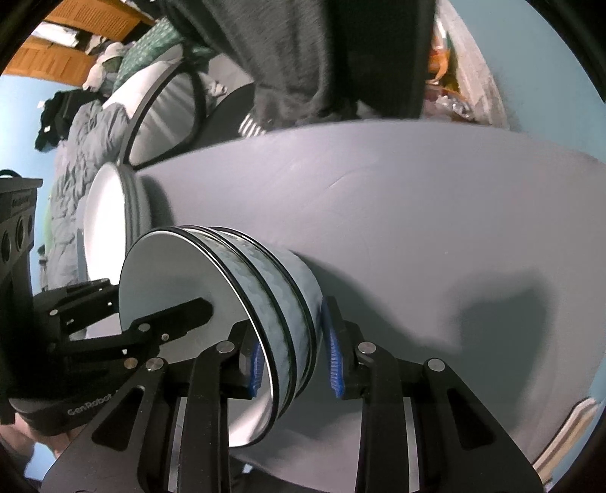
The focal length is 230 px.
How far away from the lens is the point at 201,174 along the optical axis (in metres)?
0.19

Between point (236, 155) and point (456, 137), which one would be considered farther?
point (236, 155)

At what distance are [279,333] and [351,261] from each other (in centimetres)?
7.3

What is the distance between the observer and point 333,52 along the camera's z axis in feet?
0.60

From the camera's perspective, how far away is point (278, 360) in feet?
0.27

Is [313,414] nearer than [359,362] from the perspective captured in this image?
No

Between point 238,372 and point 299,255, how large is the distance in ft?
0.31

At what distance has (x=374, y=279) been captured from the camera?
138 millimetres

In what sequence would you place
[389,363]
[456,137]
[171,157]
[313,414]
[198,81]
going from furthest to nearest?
[171,157] > [198,81] > [313,414] > [456,137] > [389,363]

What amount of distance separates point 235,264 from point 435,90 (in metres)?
0.66

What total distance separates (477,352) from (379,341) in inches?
2.86

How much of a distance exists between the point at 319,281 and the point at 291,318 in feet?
0.19

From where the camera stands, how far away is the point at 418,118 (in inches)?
5.69

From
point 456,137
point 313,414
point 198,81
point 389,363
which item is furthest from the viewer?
point 198,81

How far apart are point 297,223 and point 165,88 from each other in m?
1.05

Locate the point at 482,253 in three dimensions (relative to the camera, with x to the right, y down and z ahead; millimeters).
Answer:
(113, 5, 108)

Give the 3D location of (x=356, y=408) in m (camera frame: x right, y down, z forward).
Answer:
(0.048, 0.125, 0.145)

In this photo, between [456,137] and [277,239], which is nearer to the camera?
[456,137]

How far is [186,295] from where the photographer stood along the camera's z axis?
145 mm

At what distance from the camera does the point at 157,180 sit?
0.22 m

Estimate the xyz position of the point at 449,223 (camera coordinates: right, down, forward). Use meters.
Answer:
(0.091, -0.013, 0.117)

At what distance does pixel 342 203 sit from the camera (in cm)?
14.3

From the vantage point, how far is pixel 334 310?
0.11 m
